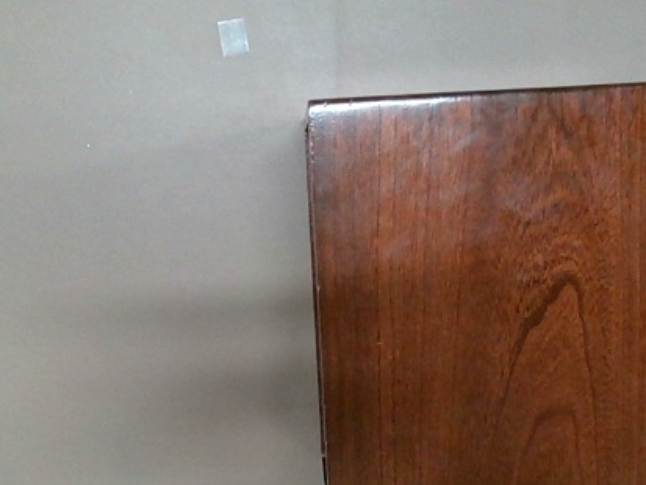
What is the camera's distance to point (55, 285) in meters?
0.578

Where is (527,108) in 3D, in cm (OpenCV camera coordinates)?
(12.1, -7.8, 37.0)

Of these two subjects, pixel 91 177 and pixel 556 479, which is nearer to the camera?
pixel 556 479

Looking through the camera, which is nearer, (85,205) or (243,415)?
(85,205)

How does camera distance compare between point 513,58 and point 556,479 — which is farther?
point 513,58

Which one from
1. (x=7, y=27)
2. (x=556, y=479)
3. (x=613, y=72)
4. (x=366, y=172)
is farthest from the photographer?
(x=613, y=72)

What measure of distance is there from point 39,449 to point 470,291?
0.479m

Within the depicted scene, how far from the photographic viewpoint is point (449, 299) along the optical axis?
383 mm

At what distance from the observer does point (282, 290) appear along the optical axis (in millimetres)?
591

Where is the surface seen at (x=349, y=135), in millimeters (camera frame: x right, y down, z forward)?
(15, -63, 365)

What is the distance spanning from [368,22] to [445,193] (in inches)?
10.00

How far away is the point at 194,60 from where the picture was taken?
557mm

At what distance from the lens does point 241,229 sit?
1.905ft

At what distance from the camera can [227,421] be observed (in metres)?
0.606

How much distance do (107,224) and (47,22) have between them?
187mm

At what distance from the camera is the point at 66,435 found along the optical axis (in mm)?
600

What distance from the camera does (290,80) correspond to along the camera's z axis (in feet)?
1.852

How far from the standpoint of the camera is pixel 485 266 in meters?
0.381

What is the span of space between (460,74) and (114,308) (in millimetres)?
396

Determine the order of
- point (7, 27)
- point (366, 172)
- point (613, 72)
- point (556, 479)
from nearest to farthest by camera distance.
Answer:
point (366, 172), point (556, 479), point (7, 27), point (613, 72)

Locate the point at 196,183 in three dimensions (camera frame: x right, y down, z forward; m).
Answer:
(-0.120, -0.055, 0.573)

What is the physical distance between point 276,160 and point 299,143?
2.7 cm
